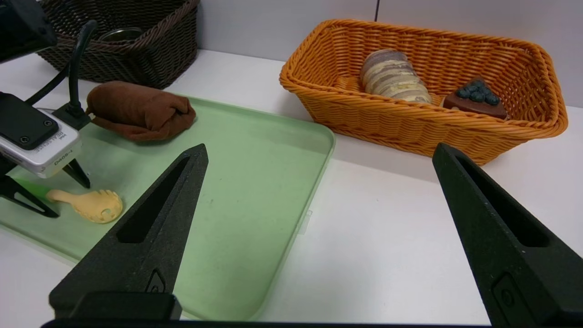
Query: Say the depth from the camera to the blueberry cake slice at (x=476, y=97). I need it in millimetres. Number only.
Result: 343
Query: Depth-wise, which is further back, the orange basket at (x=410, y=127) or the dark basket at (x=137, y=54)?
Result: dark basket
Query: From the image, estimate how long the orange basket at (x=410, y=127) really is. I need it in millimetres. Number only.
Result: 295
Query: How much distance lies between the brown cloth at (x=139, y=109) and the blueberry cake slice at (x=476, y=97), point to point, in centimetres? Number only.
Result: 41.0
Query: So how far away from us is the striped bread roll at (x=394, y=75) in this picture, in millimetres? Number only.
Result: 386
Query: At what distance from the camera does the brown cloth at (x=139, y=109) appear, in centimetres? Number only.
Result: 37.3
